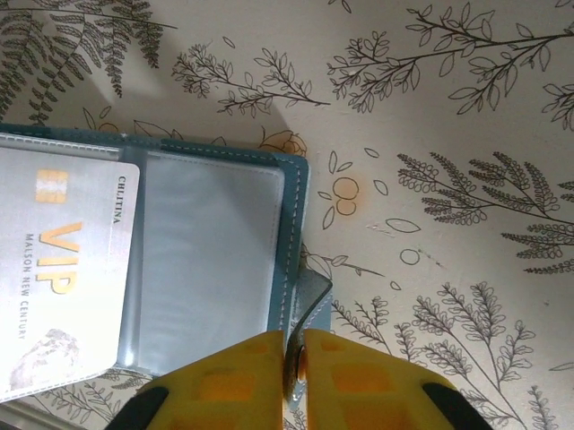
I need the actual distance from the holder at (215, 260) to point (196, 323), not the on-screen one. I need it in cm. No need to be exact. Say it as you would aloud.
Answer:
Three centimetres
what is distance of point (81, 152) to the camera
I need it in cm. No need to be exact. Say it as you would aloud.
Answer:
Twelve centimetres
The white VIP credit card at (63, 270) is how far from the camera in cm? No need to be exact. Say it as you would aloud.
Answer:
Twelve centimetres
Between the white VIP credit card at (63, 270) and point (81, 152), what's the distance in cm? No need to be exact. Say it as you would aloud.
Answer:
Four centimetres
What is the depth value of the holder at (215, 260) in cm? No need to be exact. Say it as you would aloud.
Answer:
Thirteen centimetres
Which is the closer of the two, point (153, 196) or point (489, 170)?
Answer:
Point (489, 170)
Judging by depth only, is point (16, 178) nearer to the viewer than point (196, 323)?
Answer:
Yes
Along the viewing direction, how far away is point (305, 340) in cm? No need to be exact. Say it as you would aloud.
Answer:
Eight centimetres
